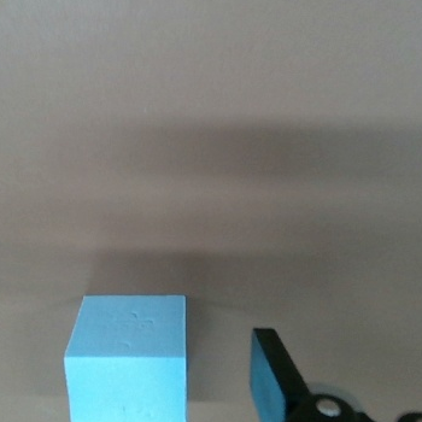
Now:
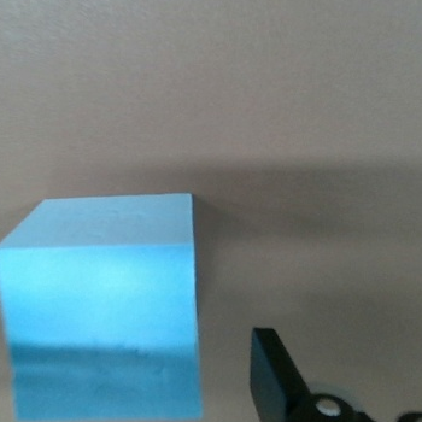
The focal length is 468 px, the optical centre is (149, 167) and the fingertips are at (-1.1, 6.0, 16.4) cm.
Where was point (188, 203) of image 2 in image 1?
[183, 308]
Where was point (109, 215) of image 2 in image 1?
[131, 320]
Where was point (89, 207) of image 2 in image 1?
[117, 309]
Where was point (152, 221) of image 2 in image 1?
[159, 329]
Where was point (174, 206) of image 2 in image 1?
[173, 313]
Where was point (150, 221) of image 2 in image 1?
[158, 329]
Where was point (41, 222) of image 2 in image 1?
[87, 325]
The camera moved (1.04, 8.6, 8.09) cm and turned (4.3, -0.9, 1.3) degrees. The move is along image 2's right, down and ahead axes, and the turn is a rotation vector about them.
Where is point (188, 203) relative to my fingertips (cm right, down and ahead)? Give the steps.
Same point in image 1: (183, 308)
Lens distortion: small
With the camera's turn undone = (183, 308) rotated by (-4.3, 0.9, -1.3) degrees = (195, 347)
Parallax in y = 347 - 203 = 144 px
Pixels from centre = 347 - 167 = 180 px
Depth = (focal length * move down - pixels from centre * move ahead) / parallax = (468 * 8.6 - 180 * 8.09) / 144 = (4024.8 - 1456.2) / 144 = 2568.6 / 144 = 17.8 cm
Right of the camera = (x - centre x) * depth / focal length = (188 - 149) * 17.8 / 468 = 1.5 cm
Down from the camera = (y - centre y) * depth / focal length = (203 - 167) * 17.8 / 468 = 1.4 cm
From the fingertips = (right, down, depth) - fingertips = (1.5, 1.4, 17.8) - (-1.1, 6.0, 16.4) = (2.6, -4.6, 1.4) cm
Between the fingers? no
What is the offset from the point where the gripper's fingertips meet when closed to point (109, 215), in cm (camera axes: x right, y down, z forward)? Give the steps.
Same point in image 1: (131, 320)
Lens distortion: small
With the camera's turn undone = (131, 320) rotated by (-4.3, 0.9, -1.3) degrees = (142, 360)
Parallax in y = 360 - 215 = 145 px
Pixels from centre = 360 - 167 = 193 px
Depth = (focal length * move down - pixels from centre * move ahead) / parallax = (468 * 8.6 - 193 * 8.09) / 145 = (4024.8 - 1561.37) / 145 = 2463.43 / 145 = 17.0 cm
Right of the camera = (x - centre x) * depth / focal length = (109 - 149) * 17.0 / 468 = -1.5 cm
Down from the camera = (y - centre y) * depth / focal length = (215 - 167) * 17.0 / 468 = 1.7 cm
From the fingertips = (right, down, depth) - fingertips = (-1.5, 1.7, 17.0) - (-1.1, 6.0, 16.4) = (-0.4, -4.3, 0.6) cm
Between the fingers? no
